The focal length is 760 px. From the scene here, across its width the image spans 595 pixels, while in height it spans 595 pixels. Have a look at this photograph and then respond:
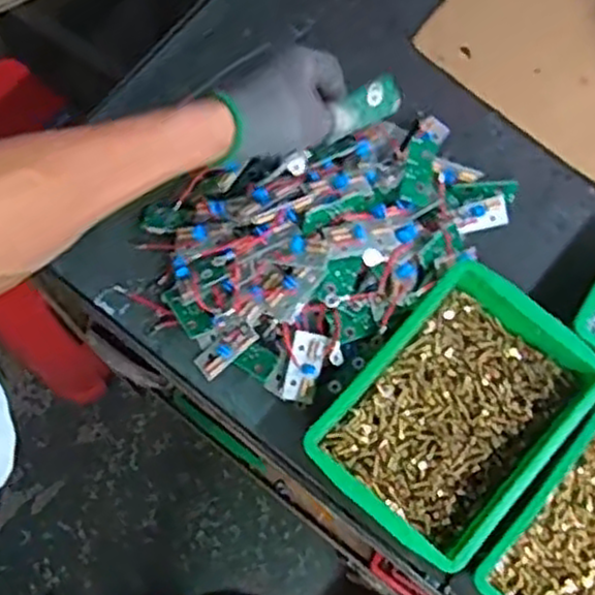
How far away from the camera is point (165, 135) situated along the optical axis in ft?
1.71

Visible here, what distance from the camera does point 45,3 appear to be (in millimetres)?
1573

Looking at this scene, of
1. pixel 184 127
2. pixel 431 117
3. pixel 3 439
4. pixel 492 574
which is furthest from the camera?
pixel 431 117

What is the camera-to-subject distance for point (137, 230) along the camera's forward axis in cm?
80.1

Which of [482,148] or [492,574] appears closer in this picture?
[492,574]

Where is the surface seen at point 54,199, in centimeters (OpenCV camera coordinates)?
(-14.8, -5.8, 47.6)

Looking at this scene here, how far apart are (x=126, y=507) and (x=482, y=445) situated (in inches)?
36.30

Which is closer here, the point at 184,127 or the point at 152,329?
the point at 184,127

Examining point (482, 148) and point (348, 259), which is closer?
point (348, 259)

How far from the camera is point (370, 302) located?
2.389 ft

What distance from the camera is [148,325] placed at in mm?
775

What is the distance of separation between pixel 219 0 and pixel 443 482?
579mm

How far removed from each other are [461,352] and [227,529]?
83.7cm

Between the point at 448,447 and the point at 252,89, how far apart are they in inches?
14.78

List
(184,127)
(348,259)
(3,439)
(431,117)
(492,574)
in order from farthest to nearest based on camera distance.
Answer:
(431,117) → (348,259) → (492,574) → (184,127) → (3,439)

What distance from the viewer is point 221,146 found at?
21.46 inches

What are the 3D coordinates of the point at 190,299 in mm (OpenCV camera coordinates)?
(-106, 3, 761)

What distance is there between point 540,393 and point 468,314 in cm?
10.4

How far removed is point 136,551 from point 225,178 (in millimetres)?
892

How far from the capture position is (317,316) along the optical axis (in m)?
0.76

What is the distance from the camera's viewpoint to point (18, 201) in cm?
45.4

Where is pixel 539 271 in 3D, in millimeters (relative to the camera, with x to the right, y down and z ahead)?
(253, -26, 790)

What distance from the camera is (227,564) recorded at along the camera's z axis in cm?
138.9
